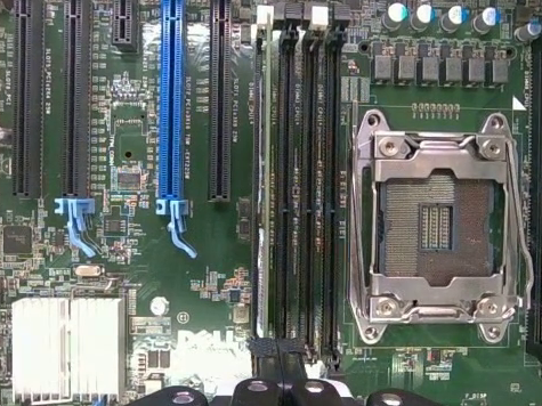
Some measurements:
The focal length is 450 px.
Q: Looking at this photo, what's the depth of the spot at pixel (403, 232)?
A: Looking through the camera, the spot at pixel (403, 232) is about 20 centimeters away.
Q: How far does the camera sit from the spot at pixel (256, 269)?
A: From the look of it, the spot at pixel (256, 269) is 20 centimeters from the camera.
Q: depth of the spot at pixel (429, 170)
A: The spot at pixel (429, 170) appears at a camera distance of 20 centimeters.
